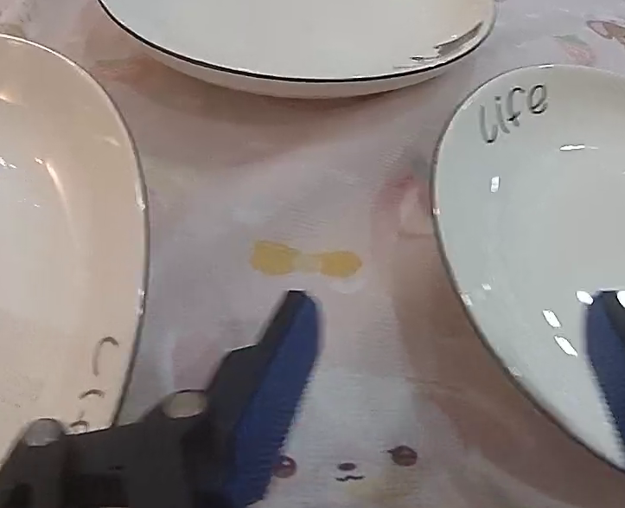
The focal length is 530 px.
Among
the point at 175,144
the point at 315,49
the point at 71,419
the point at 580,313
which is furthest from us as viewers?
the point at 315,49

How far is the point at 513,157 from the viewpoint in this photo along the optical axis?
7.75 inches

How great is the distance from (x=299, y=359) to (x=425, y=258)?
0.084 metres

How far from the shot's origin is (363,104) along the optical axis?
0.218 metres

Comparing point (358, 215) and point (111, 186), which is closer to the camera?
point (111, 186)

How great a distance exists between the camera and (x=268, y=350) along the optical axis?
0.320 feet

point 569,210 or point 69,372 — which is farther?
point 569,210

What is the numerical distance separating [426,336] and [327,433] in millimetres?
44

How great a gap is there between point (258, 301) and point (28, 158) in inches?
3.64

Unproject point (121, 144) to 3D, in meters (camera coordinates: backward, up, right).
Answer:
(-0.144, 0.029, -0.056)

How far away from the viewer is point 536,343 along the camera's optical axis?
0.160 metres

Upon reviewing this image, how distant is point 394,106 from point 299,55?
0.170 ft

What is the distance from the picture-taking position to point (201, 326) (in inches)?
6.03

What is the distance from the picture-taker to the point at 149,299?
0.511 feet

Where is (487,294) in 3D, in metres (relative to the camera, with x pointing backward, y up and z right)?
(-0.154, -0.013, 0.052)

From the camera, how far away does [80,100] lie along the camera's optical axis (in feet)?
0.512

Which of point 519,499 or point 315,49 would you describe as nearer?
point 519,499

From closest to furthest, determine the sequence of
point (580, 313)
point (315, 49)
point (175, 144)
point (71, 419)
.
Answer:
point (71, 419) → point (580, 313) → point (175, 144) → point (315, 49)

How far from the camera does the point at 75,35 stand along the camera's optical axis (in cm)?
22.7

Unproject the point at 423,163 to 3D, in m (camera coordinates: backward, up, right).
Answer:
(-0.203, 0.035, 0.043)

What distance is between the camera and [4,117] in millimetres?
166

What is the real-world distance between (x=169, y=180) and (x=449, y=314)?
4.13 inches

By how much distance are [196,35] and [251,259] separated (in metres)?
0.126
